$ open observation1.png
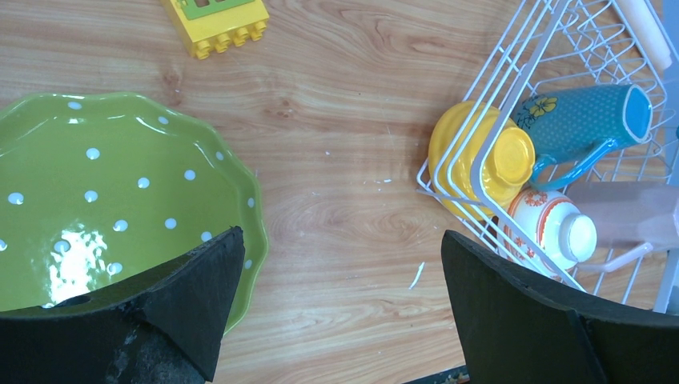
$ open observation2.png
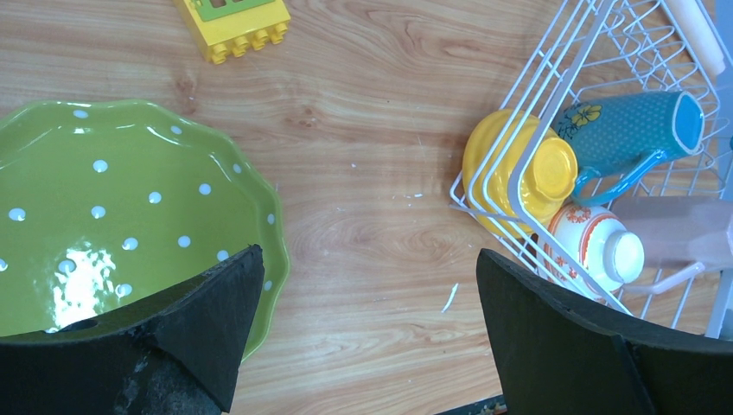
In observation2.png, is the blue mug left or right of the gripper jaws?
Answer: right
